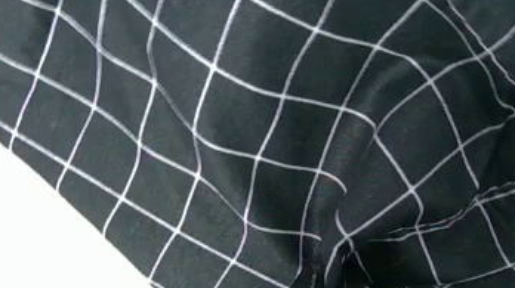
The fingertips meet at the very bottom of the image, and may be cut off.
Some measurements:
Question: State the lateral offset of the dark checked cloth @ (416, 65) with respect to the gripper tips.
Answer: right by 1.9 cm

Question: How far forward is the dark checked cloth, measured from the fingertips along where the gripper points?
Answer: 2.7 cm

